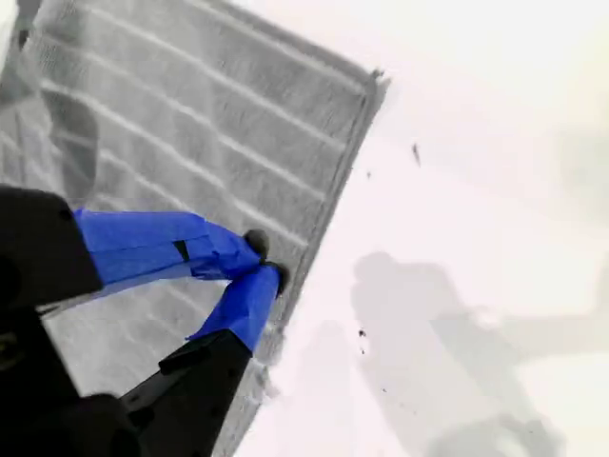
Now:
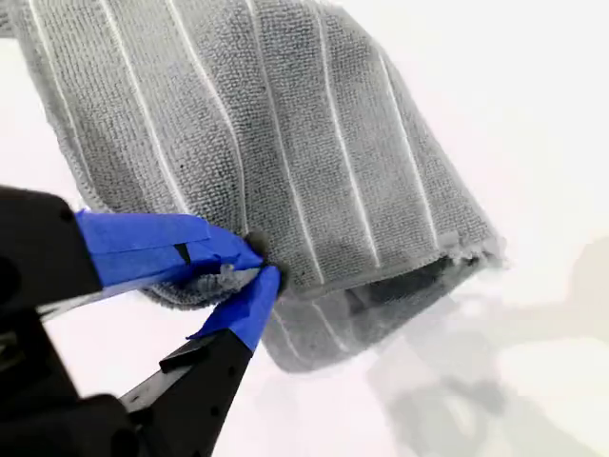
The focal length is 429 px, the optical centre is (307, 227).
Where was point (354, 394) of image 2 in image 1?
out of view
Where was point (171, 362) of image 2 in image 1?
on the gripper
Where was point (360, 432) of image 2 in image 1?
out of view
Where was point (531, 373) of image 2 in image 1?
out of view
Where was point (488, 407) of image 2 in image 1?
out of view
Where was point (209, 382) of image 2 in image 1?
on the gripper
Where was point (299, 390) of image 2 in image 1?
out of view
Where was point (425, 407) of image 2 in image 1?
out of view
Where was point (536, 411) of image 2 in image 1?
out of view
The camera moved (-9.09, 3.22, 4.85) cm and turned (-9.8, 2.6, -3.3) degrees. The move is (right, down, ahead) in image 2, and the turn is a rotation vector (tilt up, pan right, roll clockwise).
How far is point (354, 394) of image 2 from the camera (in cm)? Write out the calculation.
In image 1: out of view, so can't triangulate
Depth by eye ≈ 24.1 cm
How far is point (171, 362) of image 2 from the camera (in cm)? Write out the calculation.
In image 1: it moves with the camera, so can't triangulate
Depth by eye ≈ 9.4 cm
